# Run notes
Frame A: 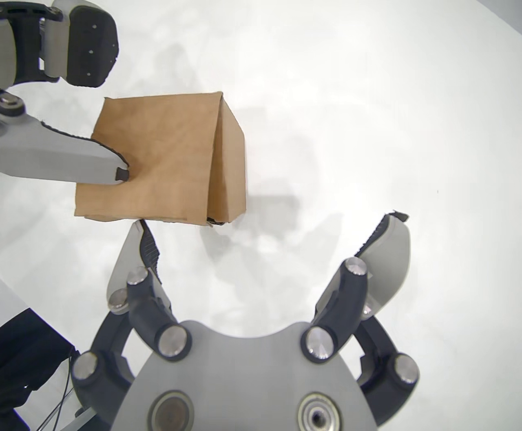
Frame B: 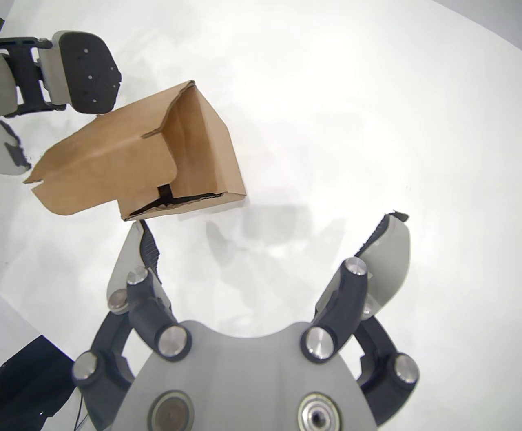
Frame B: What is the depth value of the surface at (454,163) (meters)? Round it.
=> The distance from the camera to the surface at (454,163) is 0.18 meters.
